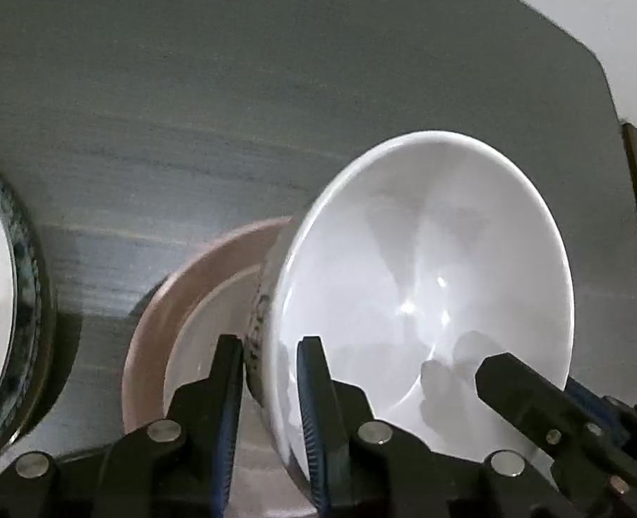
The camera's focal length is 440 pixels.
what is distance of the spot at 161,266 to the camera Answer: Somewhere near 23.1 centimeters.
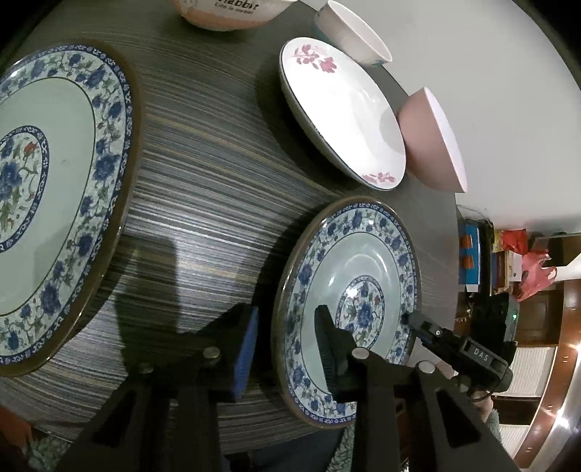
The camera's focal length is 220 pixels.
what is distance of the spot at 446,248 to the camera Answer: Somewhere near 40.7 centimeters.
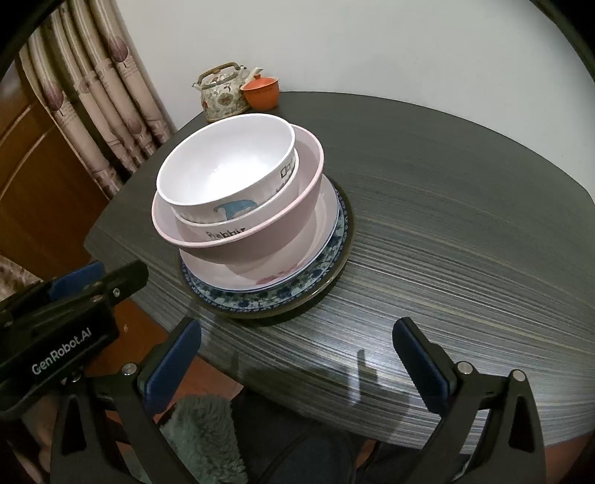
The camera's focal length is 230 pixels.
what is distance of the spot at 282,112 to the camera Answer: Somewhere near 45.5 centimeters.
